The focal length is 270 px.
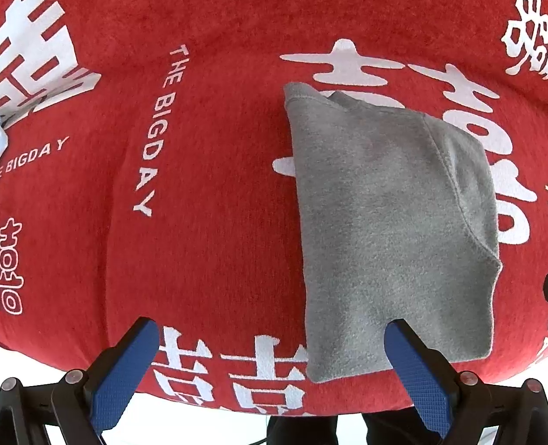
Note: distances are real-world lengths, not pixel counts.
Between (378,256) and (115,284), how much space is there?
1.040 feet

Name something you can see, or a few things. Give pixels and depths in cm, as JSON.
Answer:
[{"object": "grey fleece garment", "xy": [389, 231], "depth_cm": 22.4}, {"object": "red printed sofa cover", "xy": [202, 215], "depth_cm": 30.0}]

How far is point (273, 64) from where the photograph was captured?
0.35 metres

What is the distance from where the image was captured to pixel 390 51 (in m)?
0.34

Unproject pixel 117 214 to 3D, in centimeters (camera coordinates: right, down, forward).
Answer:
(-21.3, -1.5, 32.5)

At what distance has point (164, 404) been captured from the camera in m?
0.87

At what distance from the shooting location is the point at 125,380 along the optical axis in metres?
0.07

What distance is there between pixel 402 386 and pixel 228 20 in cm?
53.7

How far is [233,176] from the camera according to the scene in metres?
0.31

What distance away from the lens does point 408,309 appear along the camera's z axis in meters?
0.21

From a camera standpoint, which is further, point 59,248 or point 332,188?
point 59,248

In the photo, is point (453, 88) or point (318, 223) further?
point (453, 88)

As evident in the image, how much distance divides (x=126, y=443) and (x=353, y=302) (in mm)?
1420

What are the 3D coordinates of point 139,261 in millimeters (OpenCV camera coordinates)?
(-166, 46, 302)

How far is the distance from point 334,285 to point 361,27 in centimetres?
35.4

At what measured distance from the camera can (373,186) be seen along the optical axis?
9.15 inches

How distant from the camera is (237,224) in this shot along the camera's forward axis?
0.961 ft
